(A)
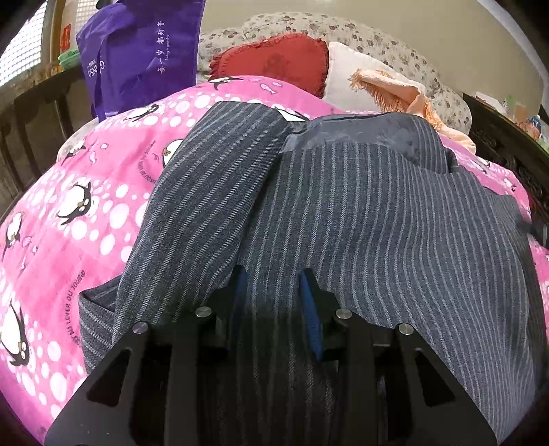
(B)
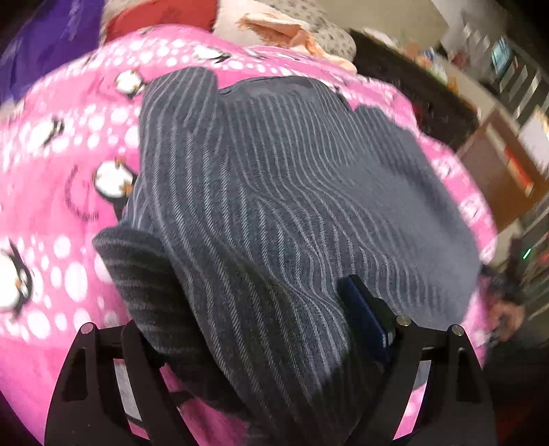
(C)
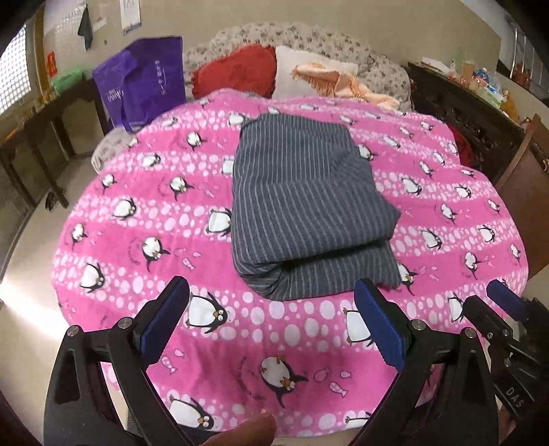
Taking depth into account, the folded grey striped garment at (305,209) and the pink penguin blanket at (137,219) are 27.9 centimeters apart.
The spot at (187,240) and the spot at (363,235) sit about 24.2 centimeters from each other.
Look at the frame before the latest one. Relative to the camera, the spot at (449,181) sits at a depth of 41.8 centimeters.
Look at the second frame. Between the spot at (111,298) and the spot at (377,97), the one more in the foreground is the spot at (111,298).
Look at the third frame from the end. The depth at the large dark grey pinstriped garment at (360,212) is 12.4 centimeters.
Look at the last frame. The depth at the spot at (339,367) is 19.6 centimeters.
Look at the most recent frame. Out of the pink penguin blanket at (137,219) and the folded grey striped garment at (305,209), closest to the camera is the folded grey striped garment.
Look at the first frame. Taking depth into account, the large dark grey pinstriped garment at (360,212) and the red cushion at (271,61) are 67.0 centimeters apart.
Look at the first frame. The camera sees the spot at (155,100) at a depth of 37.1 centimeters.
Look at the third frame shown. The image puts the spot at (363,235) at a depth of 22.4 centimeters.
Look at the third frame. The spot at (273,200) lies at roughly 25.8 centimeters from the camera.
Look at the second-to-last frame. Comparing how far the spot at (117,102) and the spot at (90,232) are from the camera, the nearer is the spot at (90,232).
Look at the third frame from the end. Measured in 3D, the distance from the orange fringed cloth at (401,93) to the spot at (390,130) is 50.2 centimeters.
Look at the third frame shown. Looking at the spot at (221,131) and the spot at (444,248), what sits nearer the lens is the spot at (444,248).
